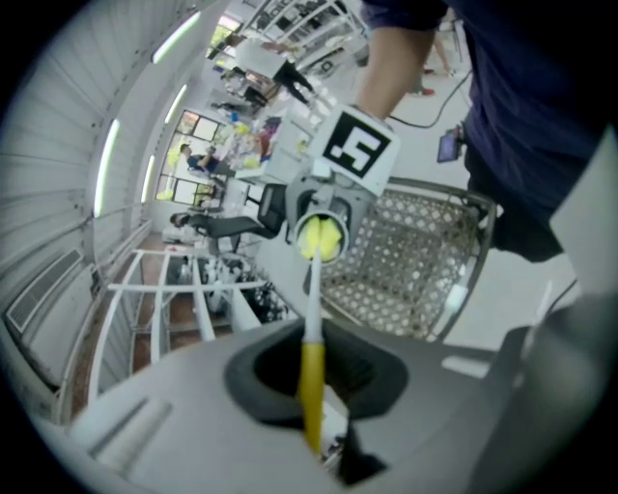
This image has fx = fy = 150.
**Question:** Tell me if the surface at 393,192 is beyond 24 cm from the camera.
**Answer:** yes

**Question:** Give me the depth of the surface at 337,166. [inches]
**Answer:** about 5.5 in

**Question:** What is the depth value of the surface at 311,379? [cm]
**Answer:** about 7.0 cm

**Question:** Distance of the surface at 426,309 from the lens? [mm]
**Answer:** about 374 mm

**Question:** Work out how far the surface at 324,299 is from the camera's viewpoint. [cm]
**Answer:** about 64.9 cm

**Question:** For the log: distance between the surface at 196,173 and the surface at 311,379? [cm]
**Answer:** about 342.0 cm

